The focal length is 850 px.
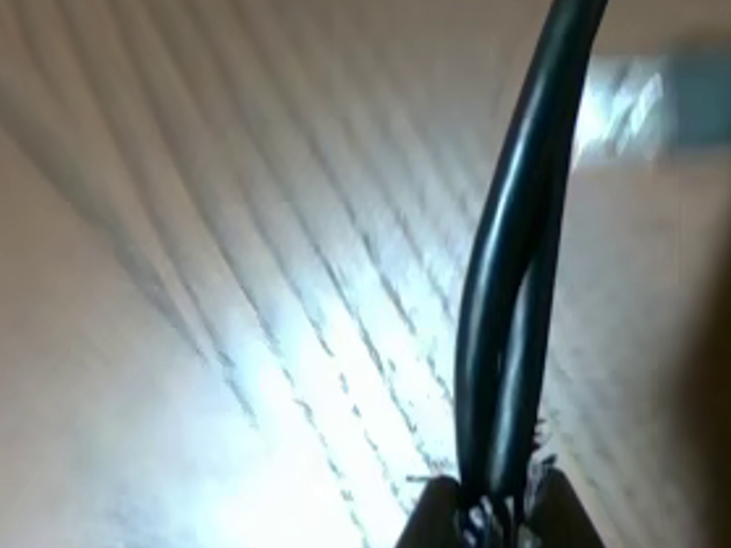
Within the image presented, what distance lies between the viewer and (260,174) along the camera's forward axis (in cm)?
15.1

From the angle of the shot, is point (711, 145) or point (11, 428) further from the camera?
point (11, 428)

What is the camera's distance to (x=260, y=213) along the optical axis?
0.497 feet

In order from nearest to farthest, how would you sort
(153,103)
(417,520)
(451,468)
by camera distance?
(417,520) < (451,468) < (153,103)

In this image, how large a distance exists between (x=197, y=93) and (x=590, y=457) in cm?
9.2

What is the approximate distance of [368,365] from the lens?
0.145 meters

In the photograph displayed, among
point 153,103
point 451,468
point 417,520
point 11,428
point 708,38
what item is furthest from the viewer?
point 11,428

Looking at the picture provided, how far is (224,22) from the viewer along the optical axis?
15.2 centimetres

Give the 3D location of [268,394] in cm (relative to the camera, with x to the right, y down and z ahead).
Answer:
(-1.6, 2.1, 15.4)

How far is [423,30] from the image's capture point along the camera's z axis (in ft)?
0.445

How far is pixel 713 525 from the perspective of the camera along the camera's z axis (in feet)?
0.398

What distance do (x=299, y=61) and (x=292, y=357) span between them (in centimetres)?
5.1

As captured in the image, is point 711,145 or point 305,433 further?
point 305,433

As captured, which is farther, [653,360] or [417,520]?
[653,360]

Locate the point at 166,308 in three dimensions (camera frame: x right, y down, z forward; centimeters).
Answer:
(-3.6, 0.6, 16.2)

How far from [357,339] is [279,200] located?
0.028 meters

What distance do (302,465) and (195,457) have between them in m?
0.022

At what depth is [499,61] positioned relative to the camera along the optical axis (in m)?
0.130

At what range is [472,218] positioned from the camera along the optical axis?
134 mm

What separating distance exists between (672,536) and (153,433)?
0.095 metres

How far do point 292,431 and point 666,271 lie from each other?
0.231 ft

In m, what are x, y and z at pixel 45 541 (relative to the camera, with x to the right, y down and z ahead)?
(-0.062, 0.053, 0.179)

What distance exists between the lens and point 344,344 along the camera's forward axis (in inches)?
5.77
